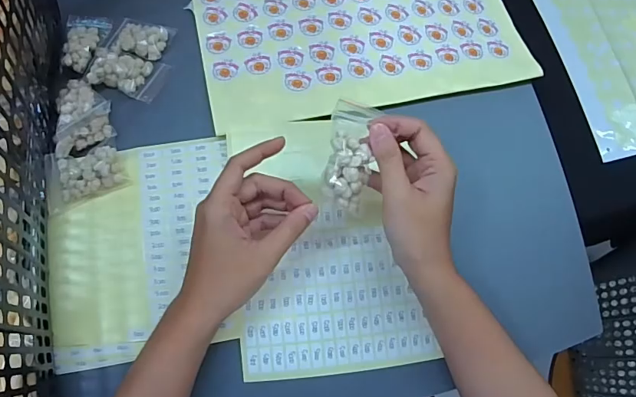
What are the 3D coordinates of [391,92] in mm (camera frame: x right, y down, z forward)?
(67, -96, 421)

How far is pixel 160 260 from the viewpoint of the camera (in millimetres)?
363

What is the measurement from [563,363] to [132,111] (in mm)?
884

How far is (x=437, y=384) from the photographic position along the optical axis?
1.179ft

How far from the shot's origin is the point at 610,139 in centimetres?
51.7

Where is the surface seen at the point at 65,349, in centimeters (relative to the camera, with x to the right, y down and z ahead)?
(-20.6, 12.9, 33.6)

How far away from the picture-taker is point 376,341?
363mm

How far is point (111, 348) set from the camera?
0.340 m

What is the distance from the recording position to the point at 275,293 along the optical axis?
0.368 metres

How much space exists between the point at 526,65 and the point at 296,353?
1.159ft

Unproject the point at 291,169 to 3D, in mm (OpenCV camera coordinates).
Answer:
(-22, -24, 387)

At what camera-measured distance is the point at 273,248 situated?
312mm

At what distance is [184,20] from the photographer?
1.418 ft

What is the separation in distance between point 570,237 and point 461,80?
0.600ft

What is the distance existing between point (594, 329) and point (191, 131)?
1.361 ft

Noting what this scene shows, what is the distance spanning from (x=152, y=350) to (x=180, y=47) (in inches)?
10.93

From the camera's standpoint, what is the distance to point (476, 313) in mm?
315

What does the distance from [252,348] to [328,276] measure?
0.272ft
